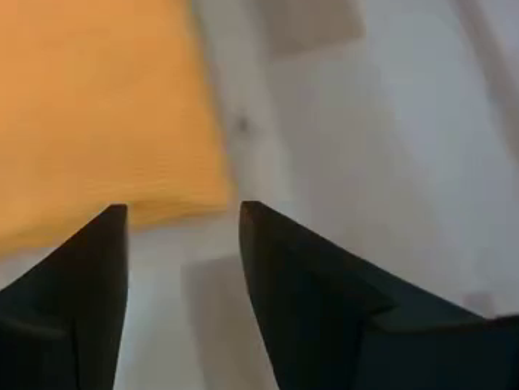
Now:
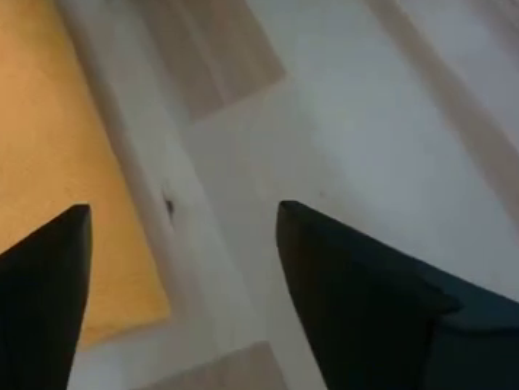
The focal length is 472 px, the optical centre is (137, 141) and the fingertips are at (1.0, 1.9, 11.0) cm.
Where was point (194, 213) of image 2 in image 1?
[262, 134]
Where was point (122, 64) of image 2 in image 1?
out of view
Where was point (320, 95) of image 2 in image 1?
[389, 58]
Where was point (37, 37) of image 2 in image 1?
out of view
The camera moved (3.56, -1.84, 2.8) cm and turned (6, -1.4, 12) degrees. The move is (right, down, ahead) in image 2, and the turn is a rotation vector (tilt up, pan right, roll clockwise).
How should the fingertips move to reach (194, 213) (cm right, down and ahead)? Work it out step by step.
Match in image 1: (262, 134)
Lens distortion: small
Without the rotation = (262, 134) rotated by (-6, 1.4, -12) degrees = (275, 156)
Shift in x = 275 − 194 = 81 px
Pixels from centre = 275 − 137 = 138 px
Depth = (focal length × move right − pixels from centre × move ahead) / shift = (472 × 3.56 − 138 × 2.8) / 81 = (1680.32 − 386.4) / 81 = 1293.92 / 81 = 16.0 cm
Right of the camera = (x − centre x) × depth / focal length = (194 − 137) × 16.0 / 472 = 1.9 cm
Down from the camera = (y − centre y) × depth / focal length = (213 − 141) × 16.0 / 472 = 2.4 cm
Offset = (right, down, depth) − fingertips = (1.9, 2.4, 16.0) − (1.0, 1.9, 11.0) = (0.9, 0.5, 5.0) cm
Between the fingers? no
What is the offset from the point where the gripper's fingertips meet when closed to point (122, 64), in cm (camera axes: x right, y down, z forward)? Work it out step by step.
Match in image 1: out of view, so can't triangulate
Depth ≈ 18.7 cm
Right of the camera = (x − centre x) × depth / focal length = (122 − 137) × 18.7 / 472 = -0.6 cm
Down from the camera = (y − centre y) × depth / focal length = (64 − 141) × 18.7 / 472 = -3.1 cm
Offset = (right, down, depth) − fingertips = (-0.6, -3.1, 18.7) − (1.0, 1.9, 11.0) = (-1.6, -5.0, 7.7) cm
Between the fingers? no
